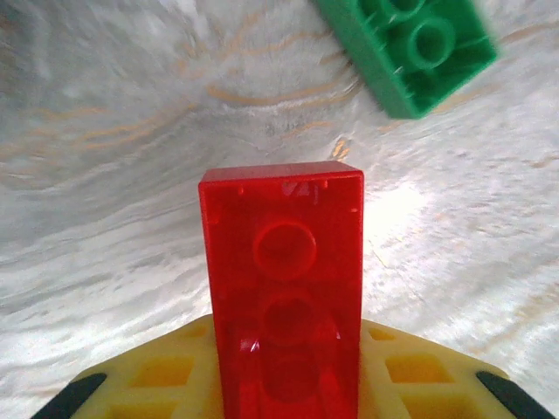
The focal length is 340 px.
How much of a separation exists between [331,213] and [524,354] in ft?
0.524

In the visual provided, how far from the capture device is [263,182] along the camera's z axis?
0.066 metres

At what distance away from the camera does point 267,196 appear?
0.219 ft

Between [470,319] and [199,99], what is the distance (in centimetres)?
14.8

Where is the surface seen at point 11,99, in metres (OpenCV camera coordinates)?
(-0.085, -0.034, 0.106)

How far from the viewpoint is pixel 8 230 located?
0.115m

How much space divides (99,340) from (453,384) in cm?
12.5

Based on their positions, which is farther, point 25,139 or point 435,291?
point 435,291

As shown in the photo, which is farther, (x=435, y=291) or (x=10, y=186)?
(x=435, y=291)

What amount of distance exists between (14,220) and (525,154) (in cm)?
19.2

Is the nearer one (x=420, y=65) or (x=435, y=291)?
(x=420, y=65)

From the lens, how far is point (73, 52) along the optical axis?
0.345 feet

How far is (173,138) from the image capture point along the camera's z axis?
116 millimetres

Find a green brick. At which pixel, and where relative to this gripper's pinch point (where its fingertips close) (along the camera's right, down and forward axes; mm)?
(406, 48), offset (34, -82, 6)

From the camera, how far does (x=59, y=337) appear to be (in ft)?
0.419

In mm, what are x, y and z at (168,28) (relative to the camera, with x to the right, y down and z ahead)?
(-36, -57, 107)

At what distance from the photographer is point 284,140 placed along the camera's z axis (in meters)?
0.121

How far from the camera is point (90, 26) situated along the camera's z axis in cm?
10.4

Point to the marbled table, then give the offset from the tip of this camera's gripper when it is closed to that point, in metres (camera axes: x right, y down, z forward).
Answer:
(105,175), offset (-0.062, -0.047, 0.023)
